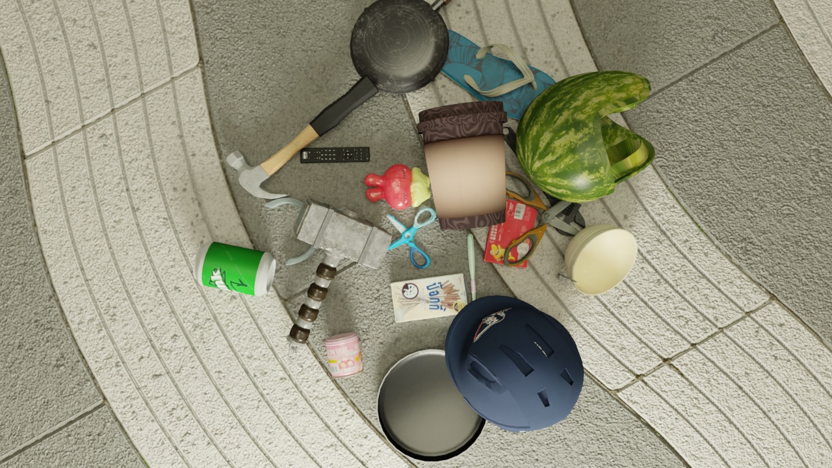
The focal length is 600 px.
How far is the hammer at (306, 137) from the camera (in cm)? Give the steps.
Opposite edges: (234, 170), (377, 87)
True size across the line of sight: about 32.5 cm
Size in the image = sqrt((377 - 234)^2 + (170 - 87)^2) = 165 px
Depth = focal length * true size / size in the image = 600 * 32.5 / 165 = 118.2 cm
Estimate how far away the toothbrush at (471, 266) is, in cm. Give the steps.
Opposite edges: (469, 232), (472, 301)
True size across the line of sight: about 13.9 cm
Size in the image = sqrt((472 - 469)^2 + (301 - 232)^2) = 69 px
Depth = focal length * true size / size in the image = 600 * 13.9 / 69 = 120.9 cm
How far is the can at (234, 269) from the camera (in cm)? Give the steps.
Opposite edges: (196, 260), (274, 276)
True size across the line of sight: about 15.6 cm
Size in the image = sqrt((274 - 196)^2 + (276 - 260)^2) = 80 px
Depth = focal length * true size / size in the image = 600 * 15.6 / 80 = 117.0 cm
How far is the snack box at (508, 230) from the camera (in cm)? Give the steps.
Opposite edges: (520, 201), (499, 264)
True size across the line of sight: about 13.5 cm
Size in the image = sqrt((520 - 499)^2 + (264 - 201)^2) = 66 px
Depth = focal length * true size / size in the image = 600 * 13.5 / 66 = 122.7 cm
